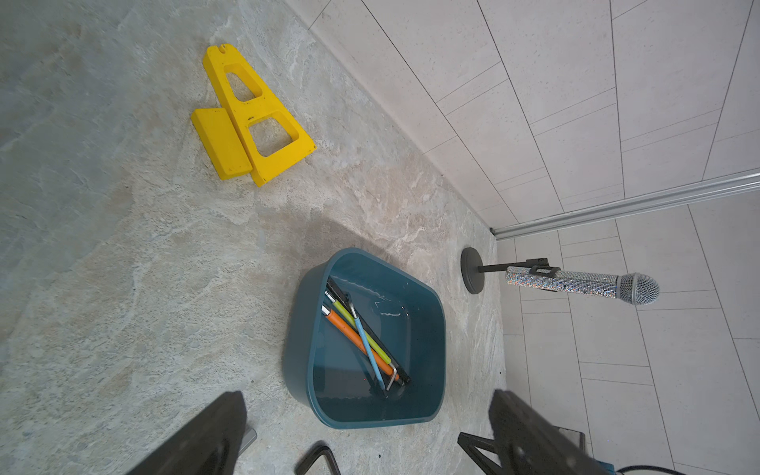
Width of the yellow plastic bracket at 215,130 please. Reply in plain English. It measures about 3.1 cm.
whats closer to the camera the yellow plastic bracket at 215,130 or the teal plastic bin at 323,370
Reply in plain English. Pretty sure it's the yellow plastic bracket.
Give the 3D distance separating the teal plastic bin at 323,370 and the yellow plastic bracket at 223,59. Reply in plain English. Looks like 32.3 cm.
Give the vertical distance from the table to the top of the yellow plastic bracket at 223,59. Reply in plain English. It reaches 1.7 cm.
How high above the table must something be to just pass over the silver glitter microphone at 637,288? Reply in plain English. It reaches 30.4 cm.
